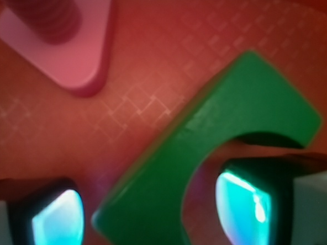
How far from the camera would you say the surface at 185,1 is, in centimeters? 8.6 cm
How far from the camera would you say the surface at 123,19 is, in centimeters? 8.3 cm
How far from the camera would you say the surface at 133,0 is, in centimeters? 8.3 cm
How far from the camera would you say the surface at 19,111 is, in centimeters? 7.8 cm
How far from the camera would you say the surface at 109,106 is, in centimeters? 8.3 cm
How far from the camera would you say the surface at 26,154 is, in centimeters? 7.8 cm
